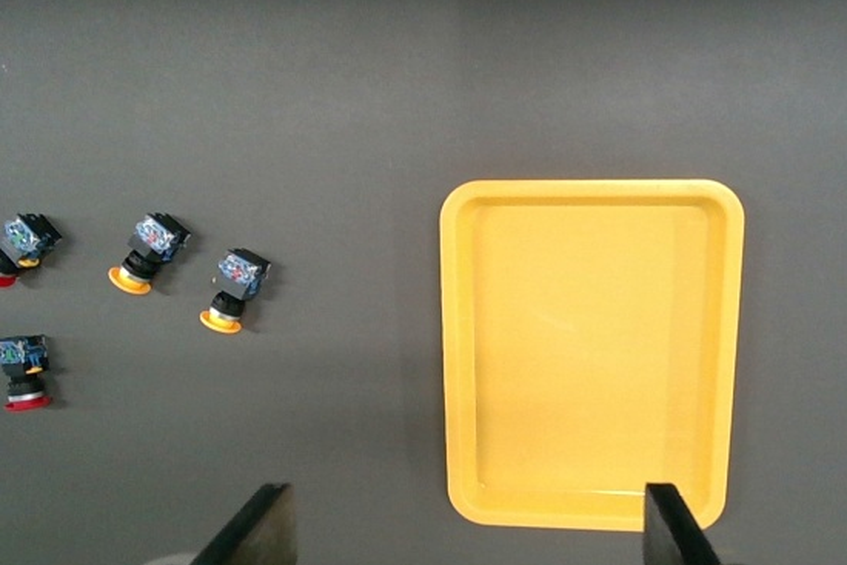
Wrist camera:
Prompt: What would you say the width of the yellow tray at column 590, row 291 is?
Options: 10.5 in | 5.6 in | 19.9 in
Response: 10.5 in

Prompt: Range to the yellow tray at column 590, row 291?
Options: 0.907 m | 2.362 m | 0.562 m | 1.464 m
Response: 0.562 m

